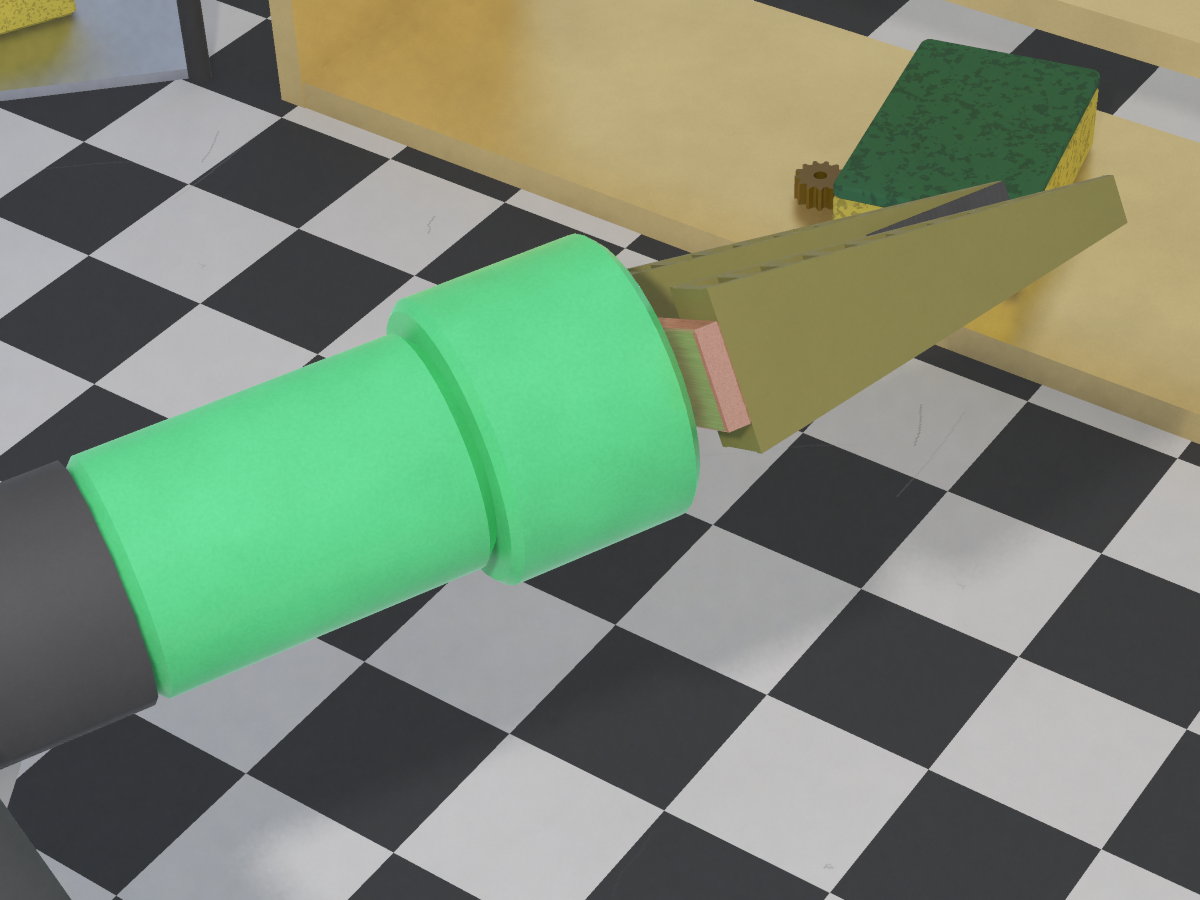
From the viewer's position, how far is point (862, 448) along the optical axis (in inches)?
36.66

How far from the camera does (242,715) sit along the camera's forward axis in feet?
2.753

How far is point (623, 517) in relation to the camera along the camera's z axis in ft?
1.786

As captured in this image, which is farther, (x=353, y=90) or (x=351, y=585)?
(x=353, y=90)

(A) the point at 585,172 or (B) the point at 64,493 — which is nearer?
(B) the point at 64,493

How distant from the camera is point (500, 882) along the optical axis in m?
0.782

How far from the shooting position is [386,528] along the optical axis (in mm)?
523

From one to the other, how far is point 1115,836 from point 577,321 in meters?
0.334

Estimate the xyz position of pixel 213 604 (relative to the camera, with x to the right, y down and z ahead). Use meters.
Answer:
(-0.077, 0.031, 0.513)

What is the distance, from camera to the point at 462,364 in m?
0.525

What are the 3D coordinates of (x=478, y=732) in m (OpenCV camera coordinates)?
(-0.039, 0.091, 0.830)

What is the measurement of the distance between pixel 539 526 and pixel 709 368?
0.158 feet

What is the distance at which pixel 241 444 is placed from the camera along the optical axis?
519 mm

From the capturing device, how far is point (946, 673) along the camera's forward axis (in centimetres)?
84.3

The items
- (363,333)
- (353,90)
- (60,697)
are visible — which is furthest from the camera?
(353,90)

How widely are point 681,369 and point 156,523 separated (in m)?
0.112

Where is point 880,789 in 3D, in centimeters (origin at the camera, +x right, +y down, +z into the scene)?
(8.7, 10.6, 80.6)

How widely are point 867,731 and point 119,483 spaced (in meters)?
0.369

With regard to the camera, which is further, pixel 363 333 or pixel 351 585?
pixel 363 333

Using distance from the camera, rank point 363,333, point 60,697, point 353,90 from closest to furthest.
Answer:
point 60,697 → point 363,333 → point 353,90

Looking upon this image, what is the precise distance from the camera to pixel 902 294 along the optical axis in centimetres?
54.6

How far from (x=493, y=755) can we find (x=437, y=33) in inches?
16.61

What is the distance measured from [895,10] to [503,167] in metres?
0.215
